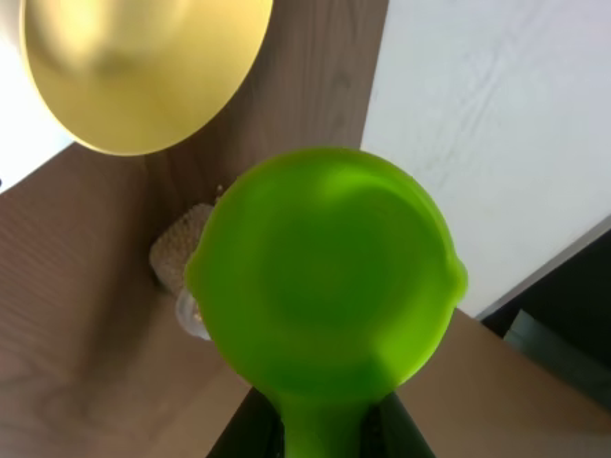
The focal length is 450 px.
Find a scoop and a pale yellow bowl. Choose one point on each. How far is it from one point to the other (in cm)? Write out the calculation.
Scoop: pixel (326, 274), depth ≈ 7.8 cm
Pale yellow bowl: pixel (139, 62), depth ≈ 22.1 cm
Difference across the image ≈ 13.5 cm
Depth difference = 22.1 − 7.8 = 14.3 cm
Total distance = √(difference across the image² + depth difference²) = √(13.5² + 14.3²) = 19.7 cm
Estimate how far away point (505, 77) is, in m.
0.48
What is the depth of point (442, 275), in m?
0.08
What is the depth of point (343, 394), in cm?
7.5
